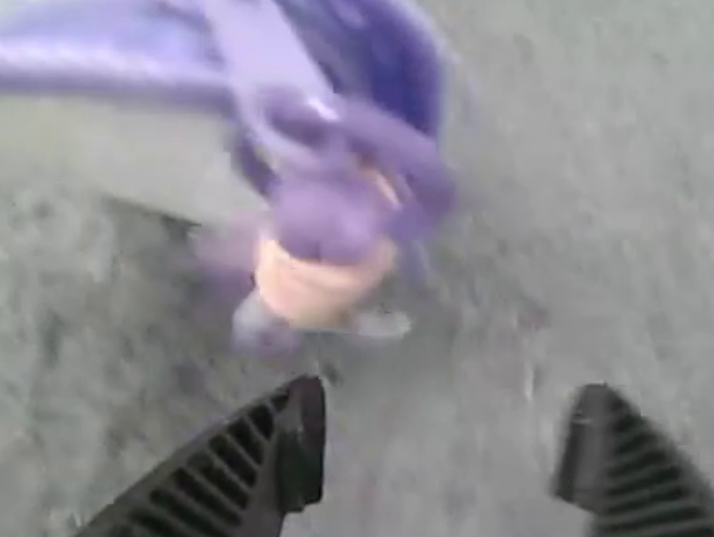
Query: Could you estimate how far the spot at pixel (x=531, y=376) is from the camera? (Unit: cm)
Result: 27.9 cm.
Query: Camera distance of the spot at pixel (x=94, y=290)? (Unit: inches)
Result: 10.9 in.
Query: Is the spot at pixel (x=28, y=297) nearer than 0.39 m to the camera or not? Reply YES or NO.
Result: YES.
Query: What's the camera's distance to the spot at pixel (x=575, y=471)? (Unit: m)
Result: 0.113 m.
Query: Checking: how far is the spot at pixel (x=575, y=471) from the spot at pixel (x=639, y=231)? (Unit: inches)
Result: 8.2 in.
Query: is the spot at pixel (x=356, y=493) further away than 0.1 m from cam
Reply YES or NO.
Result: YES.
